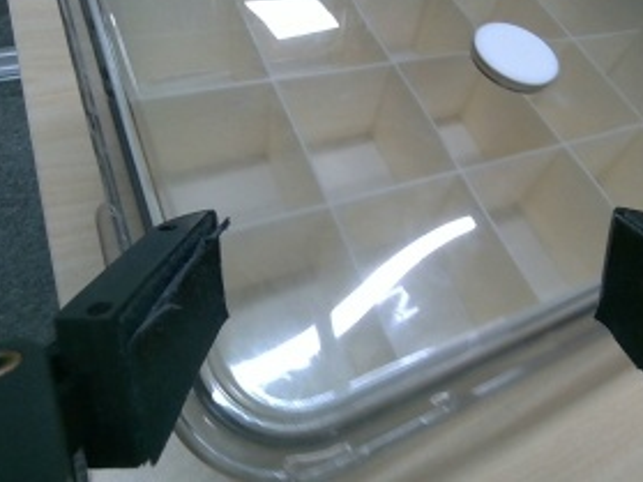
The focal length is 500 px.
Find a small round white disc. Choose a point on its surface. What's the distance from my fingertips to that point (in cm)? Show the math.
Where the fingertips would meet: at (410, 234), depth ≈ 11.2 cm
Small round white disc: at (515, 58), depth ≈ 18.9 cm
Forward = object depth − fingertip depth = 18.9 − 11.2 = 7.7 cm
Right of the fingertips ≈ 4.7 cm
Down from the fingertips ≈ -6.2 cm
Straight-line distance = √(forward² + right² + down²) = √(7.7² + 4.7² + (-6.2)²) = 10.9 cm
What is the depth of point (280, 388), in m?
0.182
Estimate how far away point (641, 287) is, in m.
0.083
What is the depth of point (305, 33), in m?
0.261
